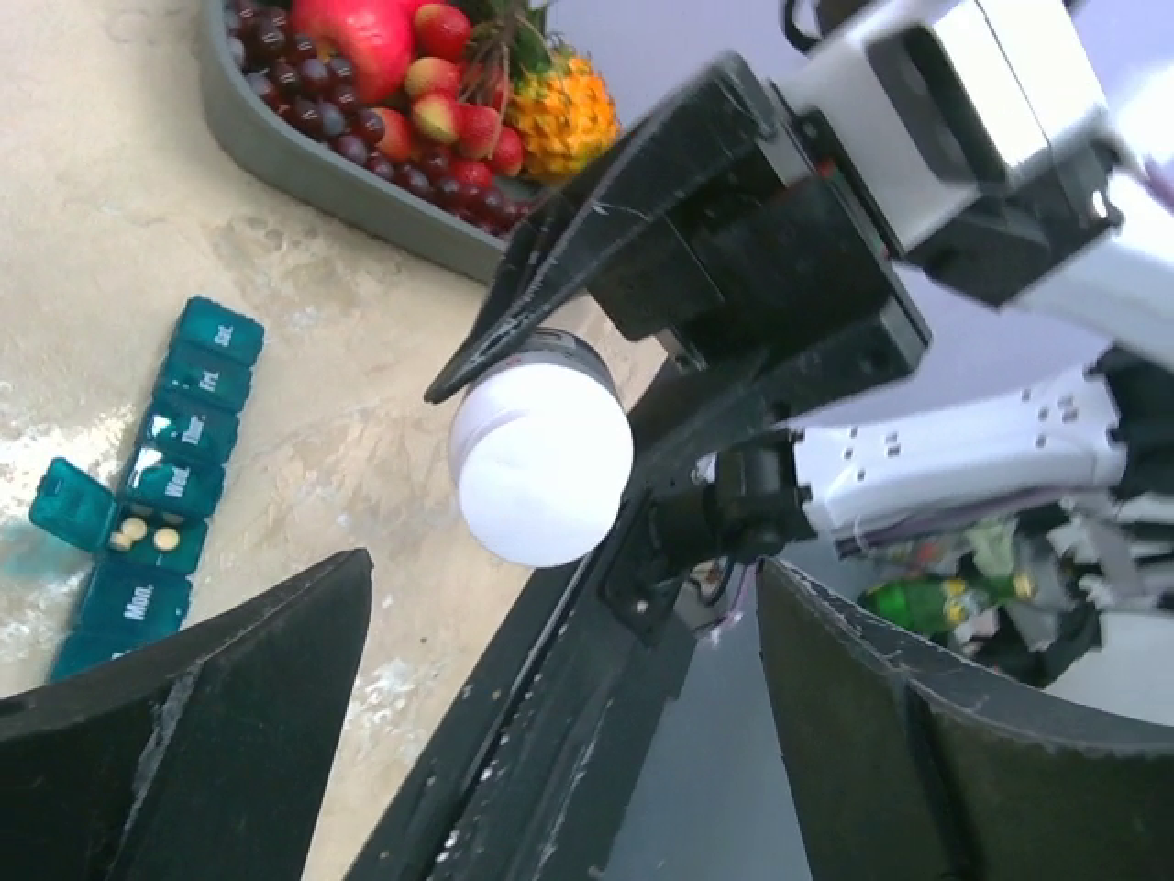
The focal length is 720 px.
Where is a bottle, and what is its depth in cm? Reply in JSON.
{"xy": [927, 606], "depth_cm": 81.9}
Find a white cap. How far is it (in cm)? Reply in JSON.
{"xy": [540, 441], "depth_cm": 16.6}
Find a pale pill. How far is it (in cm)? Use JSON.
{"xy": [166, 540], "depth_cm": 33.1}
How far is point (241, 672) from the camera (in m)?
0.092
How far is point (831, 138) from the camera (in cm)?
19.2
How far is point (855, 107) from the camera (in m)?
0.184
